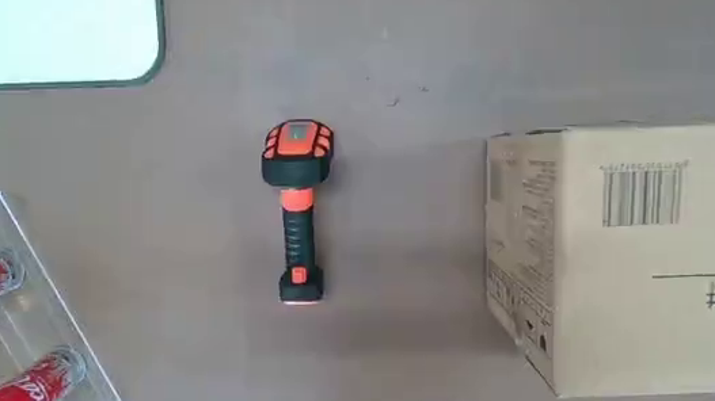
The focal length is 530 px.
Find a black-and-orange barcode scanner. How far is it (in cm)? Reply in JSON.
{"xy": [299, 146], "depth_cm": 52.9}
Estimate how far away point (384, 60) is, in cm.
57.6
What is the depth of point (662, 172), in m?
0.360
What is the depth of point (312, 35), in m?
0.574
